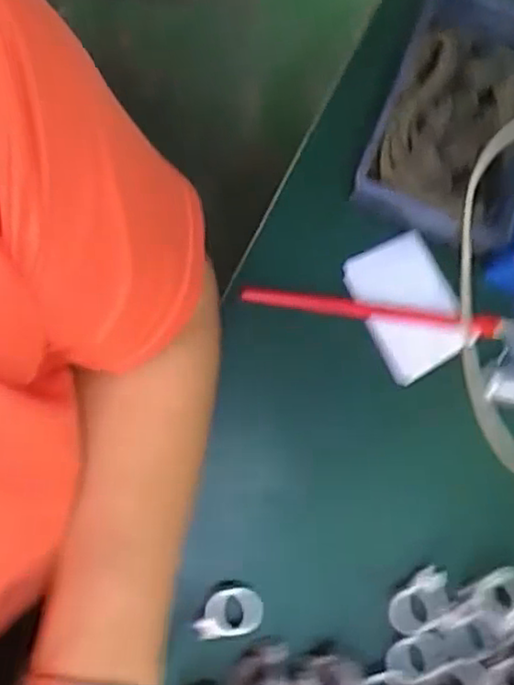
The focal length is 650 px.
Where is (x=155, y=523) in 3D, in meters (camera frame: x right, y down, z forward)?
(-0.047, 0.081, 0.306)

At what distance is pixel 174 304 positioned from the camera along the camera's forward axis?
11.56 inches

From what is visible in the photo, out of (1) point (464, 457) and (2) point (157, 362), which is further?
(1) point (464, 457)

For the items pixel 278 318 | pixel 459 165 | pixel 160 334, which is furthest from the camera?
pixel 278 318

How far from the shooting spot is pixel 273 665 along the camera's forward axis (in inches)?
15.50

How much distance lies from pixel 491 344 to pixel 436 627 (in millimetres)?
171

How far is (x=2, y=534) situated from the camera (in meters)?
0.280

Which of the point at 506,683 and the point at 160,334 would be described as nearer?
the point at 160,334

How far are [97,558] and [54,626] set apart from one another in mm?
32

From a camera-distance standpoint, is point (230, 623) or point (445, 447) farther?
point (445, 447)

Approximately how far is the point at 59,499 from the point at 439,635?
0.813ft

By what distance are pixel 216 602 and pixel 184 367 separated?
0.158 meters

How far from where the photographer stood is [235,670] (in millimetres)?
395

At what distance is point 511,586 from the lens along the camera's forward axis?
0.397 m

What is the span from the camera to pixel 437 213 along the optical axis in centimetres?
38.3

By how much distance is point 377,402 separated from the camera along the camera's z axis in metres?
0.438

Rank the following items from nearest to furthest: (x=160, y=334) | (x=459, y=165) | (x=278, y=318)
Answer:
(x=160, y=334) → (x=459, y=165) → (x=278, y=318)

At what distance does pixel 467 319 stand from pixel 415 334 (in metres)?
0.033

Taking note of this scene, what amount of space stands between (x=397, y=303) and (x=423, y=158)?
9.9cm

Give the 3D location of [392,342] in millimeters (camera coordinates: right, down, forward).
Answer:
(86, -1, 425)

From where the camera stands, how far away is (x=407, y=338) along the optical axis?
423 mm

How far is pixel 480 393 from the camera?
410 millimetres

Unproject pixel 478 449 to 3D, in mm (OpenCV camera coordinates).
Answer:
(140, 66, 433)
